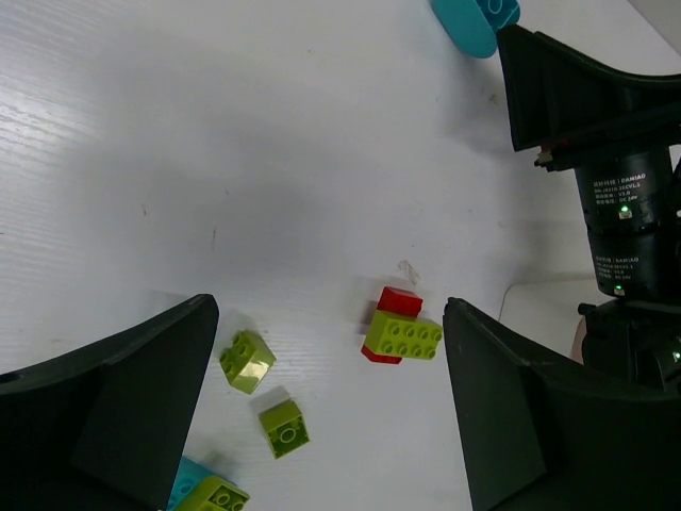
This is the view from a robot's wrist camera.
Which direction would be a mistaken instruction for sliding from the small green brick near column 249, row 359 over to the red lego near column 396, row 300 in this image, left or right?
A. right B. left
B

Of the small green brick near column 249, row 359 or the red lego near column 396, row 300, which one would someone be wrong to call the one on the left in this photo?
A. the red lego B. the small green brick
A

